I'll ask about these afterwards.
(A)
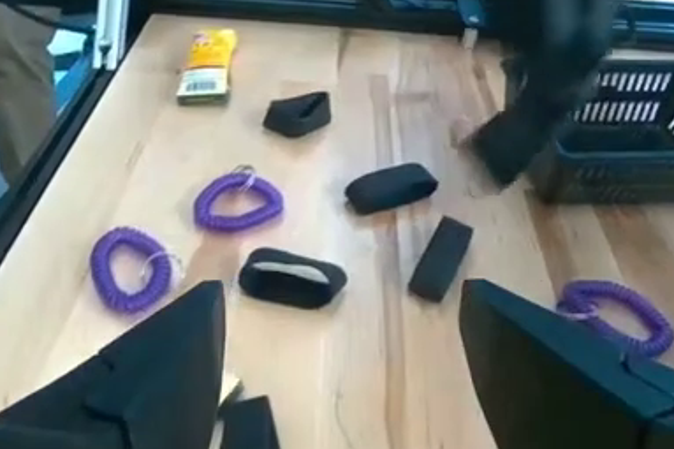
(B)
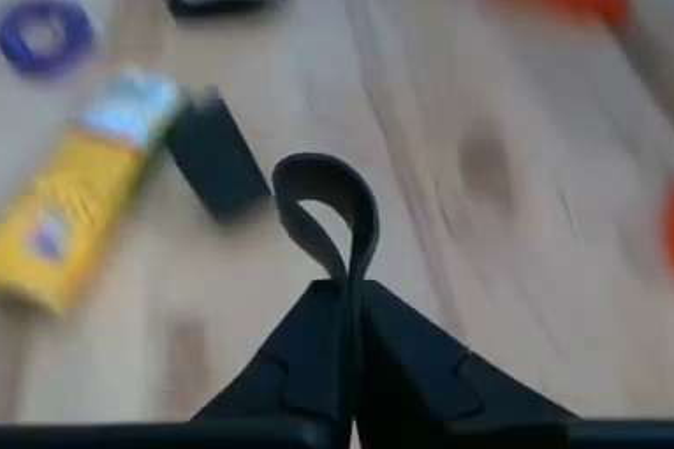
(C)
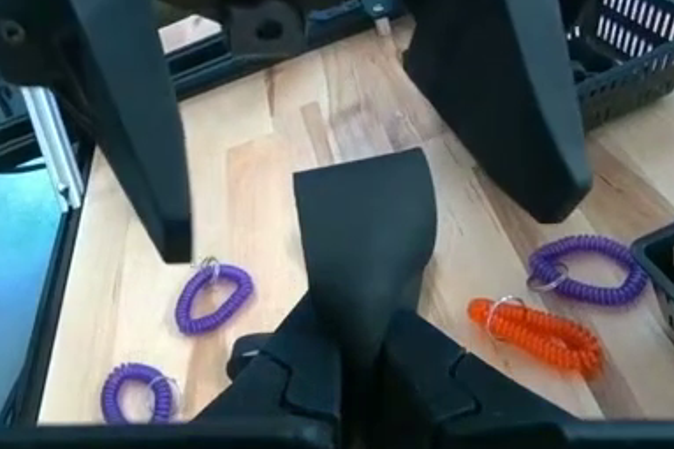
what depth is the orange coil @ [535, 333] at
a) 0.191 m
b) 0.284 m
b

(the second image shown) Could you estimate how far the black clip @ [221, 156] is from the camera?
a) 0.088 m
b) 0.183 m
b

